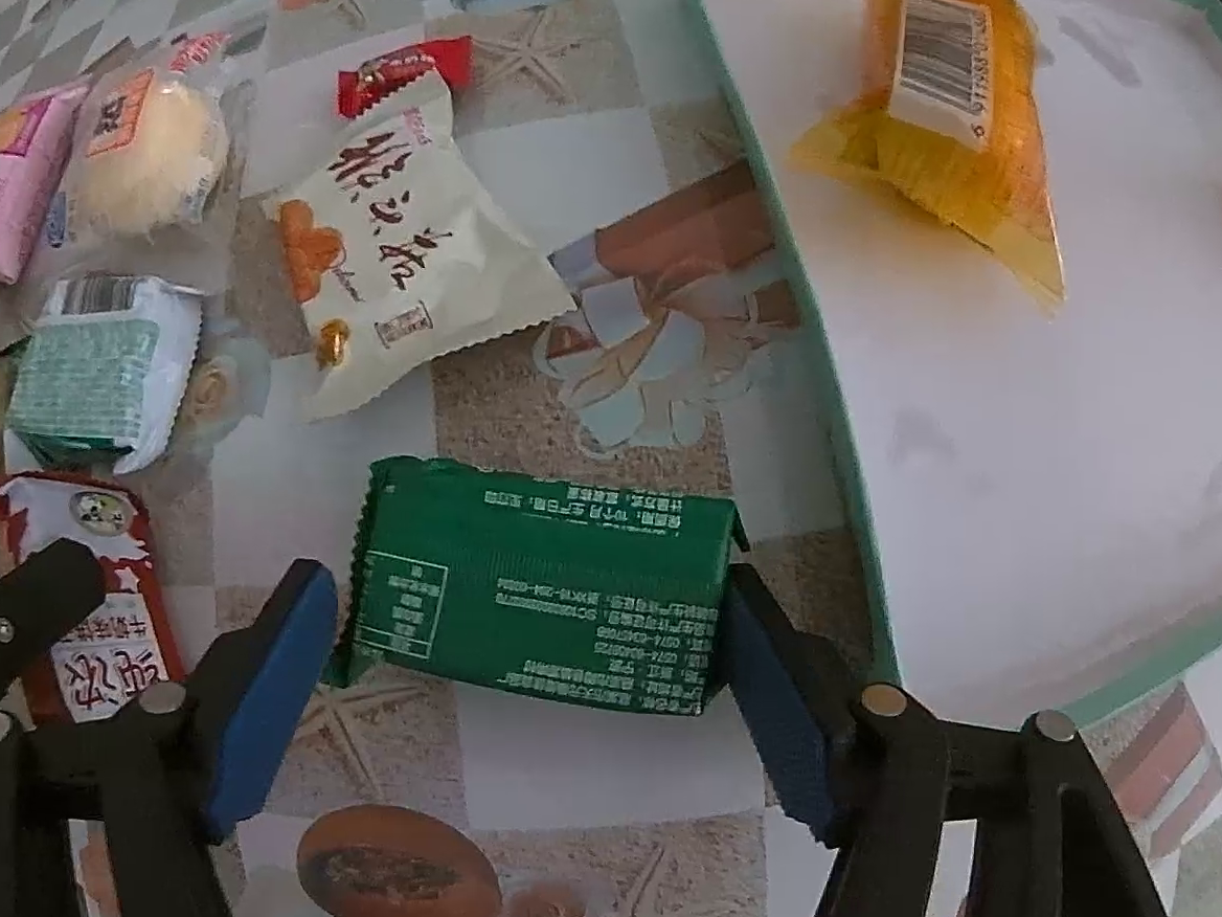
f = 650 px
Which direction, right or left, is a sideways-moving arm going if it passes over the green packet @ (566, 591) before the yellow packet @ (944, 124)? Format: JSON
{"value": "right"}
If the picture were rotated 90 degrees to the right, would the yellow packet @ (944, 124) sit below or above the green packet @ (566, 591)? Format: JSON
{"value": "below"}
